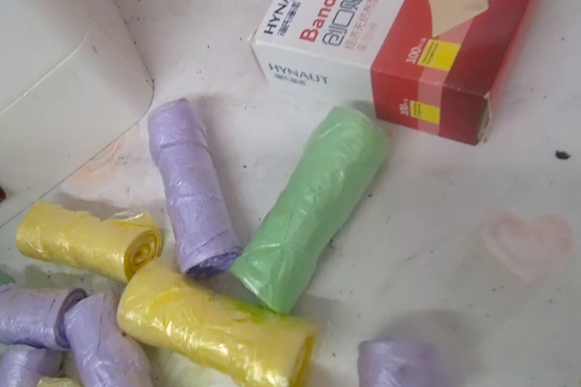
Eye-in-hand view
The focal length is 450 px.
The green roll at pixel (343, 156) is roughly 0.035 m across.
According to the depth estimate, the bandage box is 0.237 m from the camera.
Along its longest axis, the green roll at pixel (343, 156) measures 0.104 m.
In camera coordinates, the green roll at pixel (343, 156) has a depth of 0.234 m.
